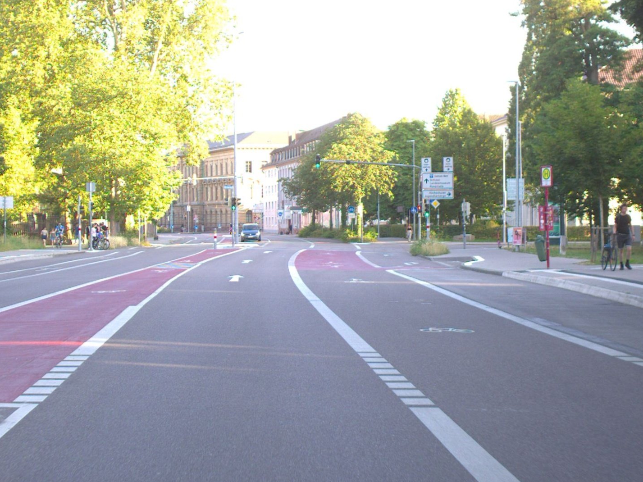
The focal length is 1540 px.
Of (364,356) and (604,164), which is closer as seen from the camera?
(364,356)

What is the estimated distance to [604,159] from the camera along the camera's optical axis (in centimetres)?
5389

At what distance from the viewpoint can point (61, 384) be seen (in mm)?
14741

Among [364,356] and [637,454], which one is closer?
[637,454]

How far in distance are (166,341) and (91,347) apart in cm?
153

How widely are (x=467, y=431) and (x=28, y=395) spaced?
4264mm

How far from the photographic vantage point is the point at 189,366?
656 inches

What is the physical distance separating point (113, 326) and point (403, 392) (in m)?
9.34

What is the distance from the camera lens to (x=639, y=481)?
944 centimetres

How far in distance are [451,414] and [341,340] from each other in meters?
7.96

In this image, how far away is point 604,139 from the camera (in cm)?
5357

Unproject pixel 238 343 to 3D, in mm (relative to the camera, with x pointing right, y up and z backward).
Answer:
(-1083, -1325, -20120)

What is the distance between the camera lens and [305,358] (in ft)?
58.7

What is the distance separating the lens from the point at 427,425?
468 inches

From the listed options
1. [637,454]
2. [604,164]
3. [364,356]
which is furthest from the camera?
[604,164]

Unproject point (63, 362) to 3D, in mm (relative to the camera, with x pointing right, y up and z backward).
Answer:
(-2862, -1341, -17044)

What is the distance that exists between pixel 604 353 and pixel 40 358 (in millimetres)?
6905

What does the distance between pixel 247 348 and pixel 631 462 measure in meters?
9.58

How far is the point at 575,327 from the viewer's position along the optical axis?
2434 cm

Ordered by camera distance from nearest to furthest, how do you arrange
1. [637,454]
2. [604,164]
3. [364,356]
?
[637,454], [364,356], [604,164]

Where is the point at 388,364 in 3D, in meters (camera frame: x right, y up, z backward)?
(0.74, -1.36, -17.11)

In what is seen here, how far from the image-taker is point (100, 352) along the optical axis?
60.4ft
